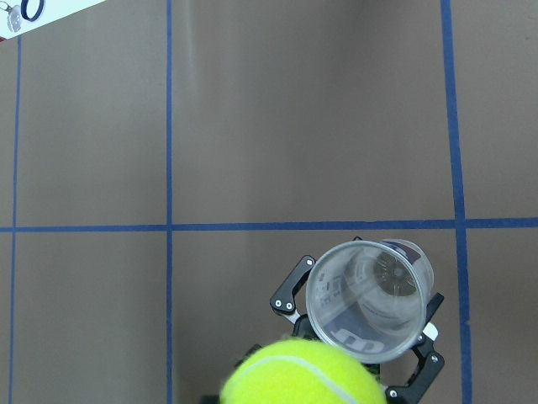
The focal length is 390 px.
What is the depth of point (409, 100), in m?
0.443
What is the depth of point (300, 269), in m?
0.323
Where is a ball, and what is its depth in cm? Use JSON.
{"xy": [292, 370], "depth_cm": 16.8}
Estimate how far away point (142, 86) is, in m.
0.628
